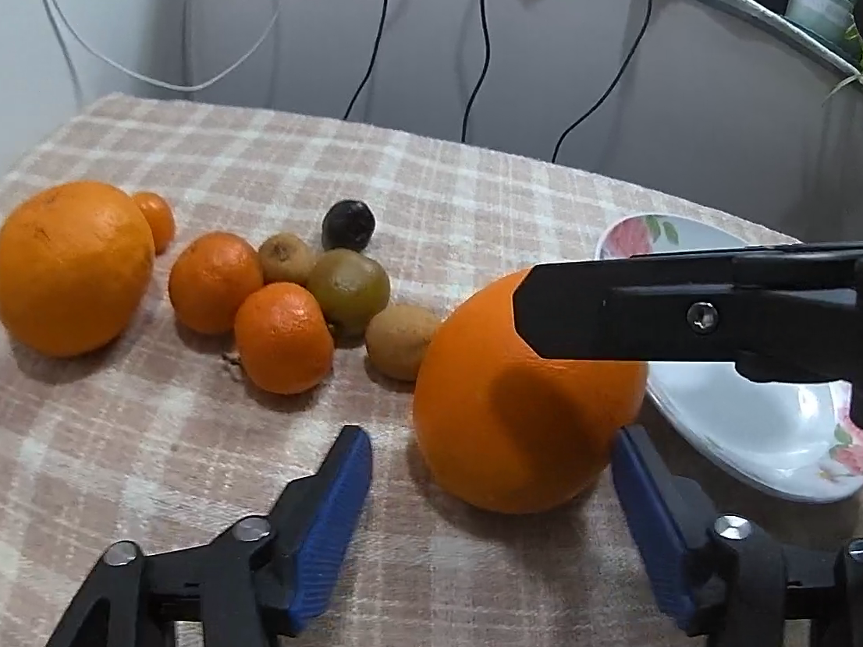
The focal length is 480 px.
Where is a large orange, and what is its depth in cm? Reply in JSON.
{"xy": [516, 430], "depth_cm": 11.6}
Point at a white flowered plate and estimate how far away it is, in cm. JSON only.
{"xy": [790, 440], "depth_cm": 19.7}
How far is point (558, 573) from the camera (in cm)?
13.5
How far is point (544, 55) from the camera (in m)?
0.449
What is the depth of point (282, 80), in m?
0.442
